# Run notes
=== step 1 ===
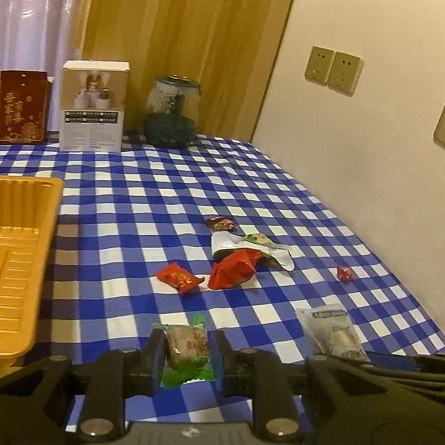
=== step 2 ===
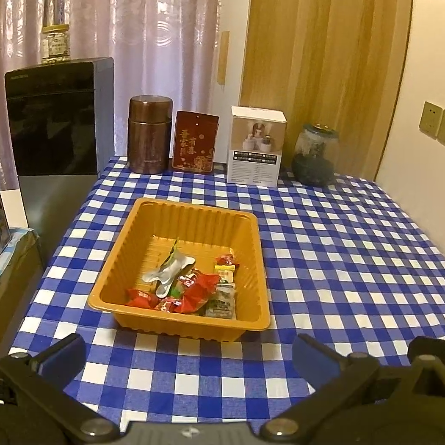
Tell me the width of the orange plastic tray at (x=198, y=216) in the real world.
The orange plastic tray at (x=198, y=216): about 21.8 centimetres.

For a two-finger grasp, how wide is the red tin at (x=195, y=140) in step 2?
Looks like 10.5 centimetres.

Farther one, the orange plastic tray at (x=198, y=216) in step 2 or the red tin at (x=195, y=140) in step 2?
The red tin is further.

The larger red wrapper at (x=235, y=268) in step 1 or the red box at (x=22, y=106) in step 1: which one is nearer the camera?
The nearer one is the larger red wrapper.

